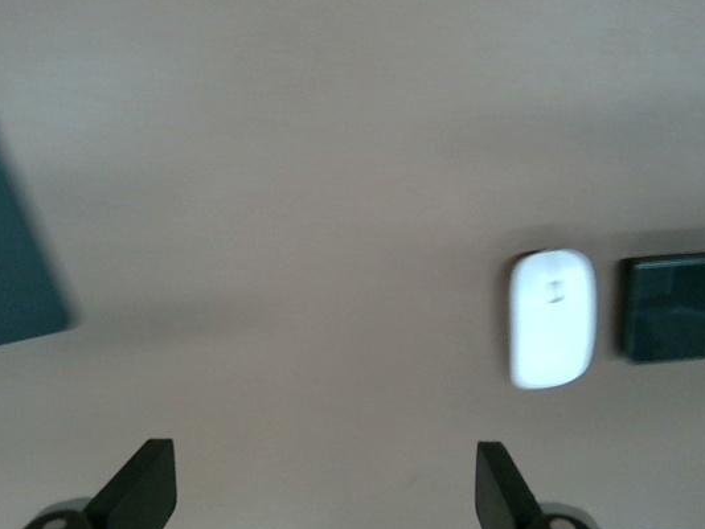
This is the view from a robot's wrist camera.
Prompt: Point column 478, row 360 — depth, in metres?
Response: About 0.405 metres from the camera.

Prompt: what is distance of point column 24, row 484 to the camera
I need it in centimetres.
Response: Depth: 43.0 centimetres.

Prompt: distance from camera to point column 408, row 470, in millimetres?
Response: About 434 millimetres.

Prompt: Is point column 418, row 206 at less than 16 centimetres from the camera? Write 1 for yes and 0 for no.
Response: 0

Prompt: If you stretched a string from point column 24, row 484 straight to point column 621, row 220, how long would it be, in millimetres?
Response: About 527 millimetres.

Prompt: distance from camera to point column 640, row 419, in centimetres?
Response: 42.5 centimetres.

